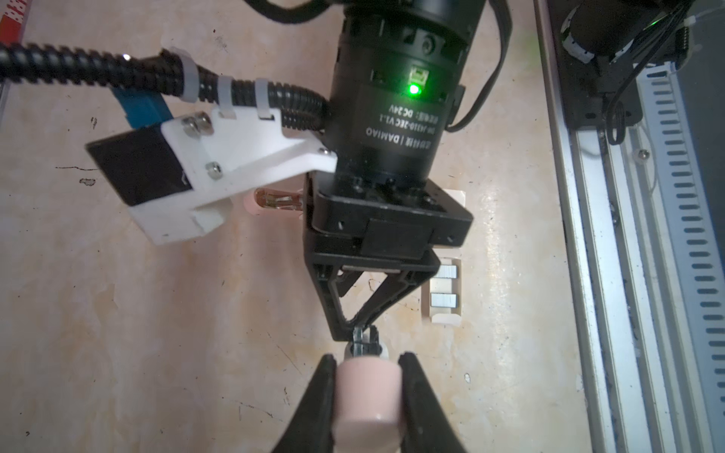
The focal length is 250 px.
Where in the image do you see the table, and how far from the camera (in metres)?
[157, 333], 0.281 metres

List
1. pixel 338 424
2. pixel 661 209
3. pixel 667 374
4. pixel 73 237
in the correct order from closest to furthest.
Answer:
pixel 338 424, pixel 667 374, pixel 661 209, pixel 73 237

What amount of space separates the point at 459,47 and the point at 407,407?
0.381ft

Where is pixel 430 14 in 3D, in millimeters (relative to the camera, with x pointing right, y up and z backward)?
(21, 67, -88)

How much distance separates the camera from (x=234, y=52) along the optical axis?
33.4 centimetres

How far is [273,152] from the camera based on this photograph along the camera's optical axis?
0.375 ft

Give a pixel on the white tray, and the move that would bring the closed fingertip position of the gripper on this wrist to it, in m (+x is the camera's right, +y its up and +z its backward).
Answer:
[445,318], offset (0.074, -0.034, -0.151)

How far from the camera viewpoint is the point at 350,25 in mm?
101

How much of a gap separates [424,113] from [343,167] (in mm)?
39

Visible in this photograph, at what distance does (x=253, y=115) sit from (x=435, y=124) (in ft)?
0.26

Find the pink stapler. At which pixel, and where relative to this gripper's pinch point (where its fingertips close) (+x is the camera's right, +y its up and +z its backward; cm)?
[368,395], offset (0.1, 0.6, 2.2)

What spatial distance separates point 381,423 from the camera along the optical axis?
69 millimetres

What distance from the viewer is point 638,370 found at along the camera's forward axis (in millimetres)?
240

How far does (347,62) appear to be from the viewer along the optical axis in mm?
104

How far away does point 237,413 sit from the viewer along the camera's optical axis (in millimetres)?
261

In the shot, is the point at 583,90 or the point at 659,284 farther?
the point at 583,90

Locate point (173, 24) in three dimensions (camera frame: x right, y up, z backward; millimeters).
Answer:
(-266, 253, -349)

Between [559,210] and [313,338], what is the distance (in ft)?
0.94

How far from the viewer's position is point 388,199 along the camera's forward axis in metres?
0.10

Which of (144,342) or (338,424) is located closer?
(338,424)
